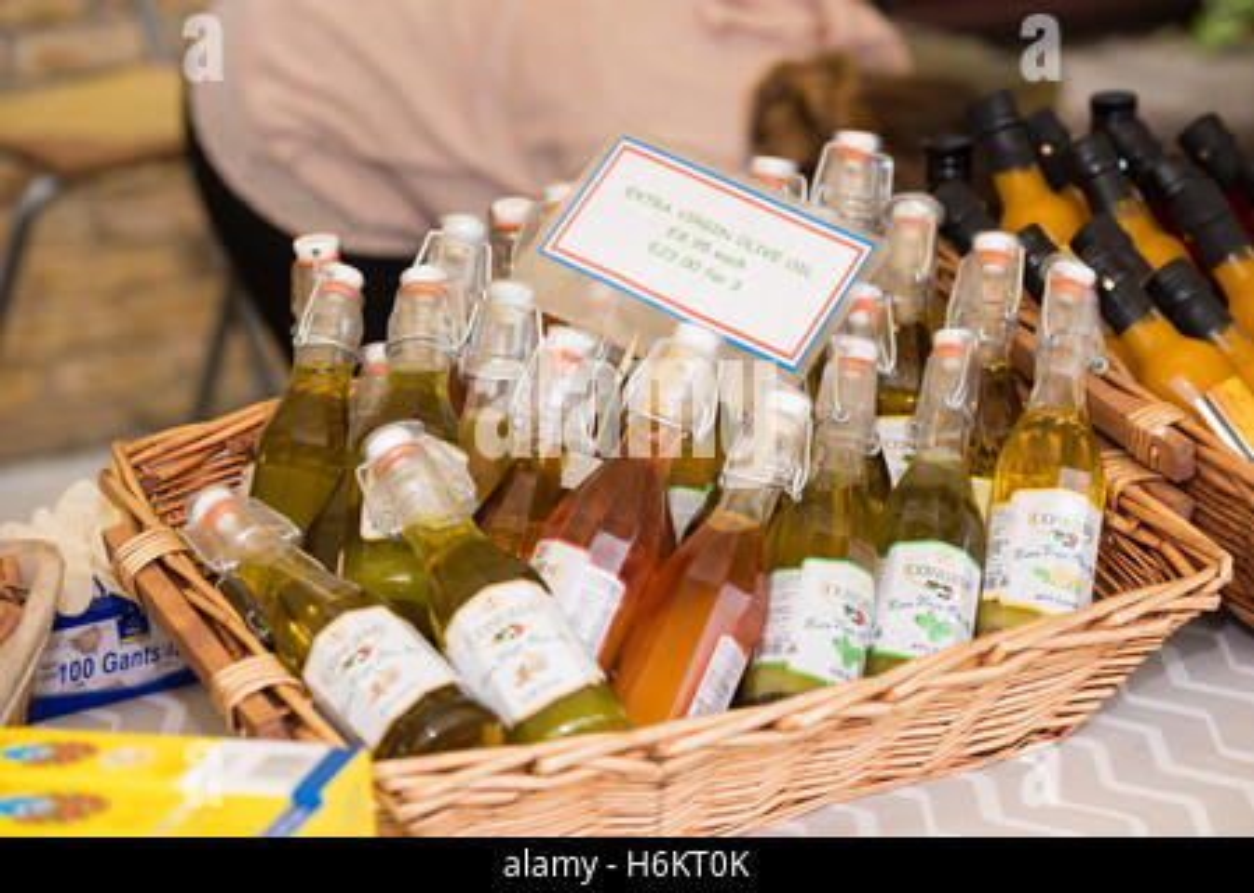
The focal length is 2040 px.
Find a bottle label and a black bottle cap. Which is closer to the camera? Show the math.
Bottle label: at (518, 651), depth ≈ 107.4 cm
Black bottle cap: at (1188, 299), depth ≈ 137.9 cm
Depths: 107.4 < 137.9
Answer: bottle label
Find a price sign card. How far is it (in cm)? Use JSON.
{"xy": [710, 249], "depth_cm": 131.1}
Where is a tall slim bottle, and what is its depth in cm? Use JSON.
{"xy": [822, 548], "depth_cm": 123.0}
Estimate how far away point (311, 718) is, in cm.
107.6
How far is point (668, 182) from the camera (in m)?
1.348
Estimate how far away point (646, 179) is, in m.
1.351
